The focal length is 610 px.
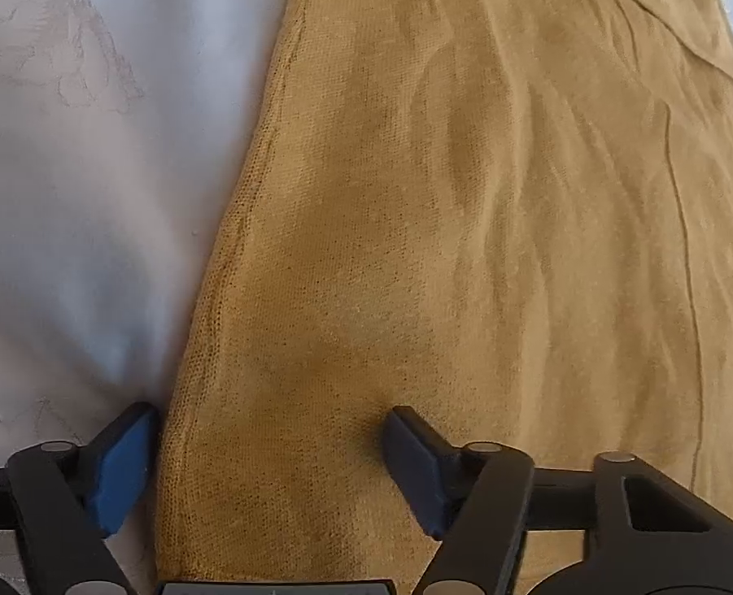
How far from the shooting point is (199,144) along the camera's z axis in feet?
0.465

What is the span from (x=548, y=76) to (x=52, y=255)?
0.191 metres

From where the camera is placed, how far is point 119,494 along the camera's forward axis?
0.329 ft

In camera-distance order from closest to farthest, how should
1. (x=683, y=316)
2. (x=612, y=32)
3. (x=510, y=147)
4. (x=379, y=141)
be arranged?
(x=379, y=141) < (x=510, y=147) < (x=683, y=316) < (x=612, y=32)

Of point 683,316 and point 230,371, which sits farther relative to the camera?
point 683,316

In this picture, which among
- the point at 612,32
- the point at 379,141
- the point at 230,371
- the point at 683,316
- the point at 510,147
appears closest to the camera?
the point at 230,371

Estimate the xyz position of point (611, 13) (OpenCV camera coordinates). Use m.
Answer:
(0.132, -0.143, 0.272)

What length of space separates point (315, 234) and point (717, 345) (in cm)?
19.6

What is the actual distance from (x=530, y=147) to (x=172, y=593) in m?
0.184

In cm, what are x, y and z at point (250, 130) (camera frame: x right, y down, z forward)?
(-2.9, -4.3, 15.0)

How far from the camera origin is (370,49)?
176 millimetres

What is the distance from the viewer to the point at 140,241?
5.08 inches

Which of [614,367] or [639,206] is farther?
[639,206]

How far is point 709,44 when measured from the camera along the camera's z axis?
0.353m

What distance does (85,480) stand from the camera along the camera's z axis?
8.9 centimetres

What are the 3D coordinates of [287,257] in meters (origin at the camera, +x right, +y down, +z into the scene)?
(-0.019, -0.010, 0.146)

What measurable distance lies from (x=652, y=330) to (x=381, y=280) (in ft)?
0.404

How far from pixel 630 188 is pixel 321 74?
0.455 feet

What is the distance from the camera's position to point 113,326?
0.123 m

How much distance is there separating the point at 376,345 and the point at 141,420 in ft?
0.202

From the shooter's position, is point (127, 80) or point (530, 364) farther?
point (530, 364)

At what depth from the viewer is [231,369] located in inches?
5.22

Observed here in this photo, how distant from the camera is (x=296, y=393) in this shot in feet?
0.456
